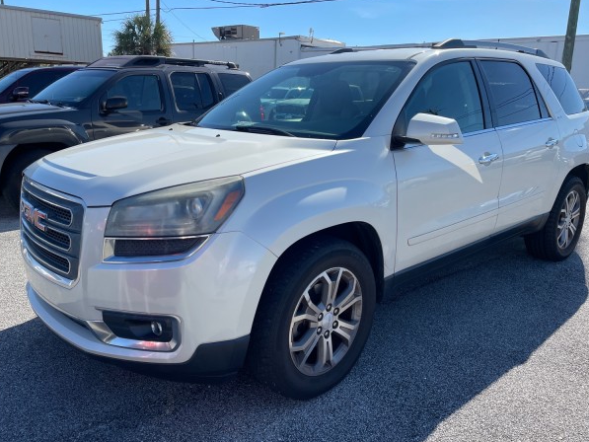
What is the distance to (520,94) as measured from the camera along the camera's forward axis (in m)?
4.25

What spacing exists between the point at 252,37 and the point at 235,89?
27.3 meters

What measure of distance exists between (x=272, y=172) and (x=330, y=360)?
1076mm

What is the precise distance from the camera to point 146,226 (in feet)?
7.48

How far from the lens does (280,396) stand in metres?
2.81

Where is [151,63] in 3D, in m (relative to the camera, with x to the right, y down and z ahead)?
(-2.00, -2.20, 7.56)

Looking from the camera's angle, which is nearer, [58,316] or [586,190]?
[58,316]

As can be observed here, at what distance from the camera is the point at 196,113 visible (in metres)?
7.47

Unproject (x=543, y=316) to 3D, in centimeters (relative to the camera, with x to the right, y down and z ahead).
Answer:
(181, 69, 389)

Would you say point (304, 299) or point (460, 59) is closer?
point (304, 299)

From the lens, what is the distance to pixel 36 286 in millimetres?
2796

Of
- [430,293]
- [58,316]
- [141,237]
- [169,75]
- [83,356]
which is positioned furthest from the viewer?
[169,75]

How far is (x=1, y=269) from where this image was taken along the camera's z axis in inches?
180

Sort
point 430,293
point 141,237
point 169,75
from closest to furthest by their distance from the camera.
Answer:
1. point 141,237
2. point 430,293
3. point 169,75

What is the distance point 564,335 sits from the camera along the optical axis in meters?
3.60

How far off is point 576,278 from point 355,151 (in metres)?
2.93

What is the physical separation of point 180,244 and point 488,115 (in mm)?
2576

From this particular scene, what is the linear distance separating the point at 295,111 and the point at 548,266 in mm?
2972

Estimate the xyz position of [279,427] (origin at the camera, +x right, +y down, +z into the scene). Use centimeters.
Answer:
(-7, 99, 258)

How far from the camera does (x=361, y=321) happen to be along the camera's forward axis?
117 inches

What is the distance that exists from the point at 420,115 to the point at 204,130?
140 cm

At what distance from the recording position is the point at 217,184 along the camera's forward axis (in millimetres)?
2368

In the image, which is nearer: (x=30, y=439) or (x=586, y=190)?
(x=30, y=439)
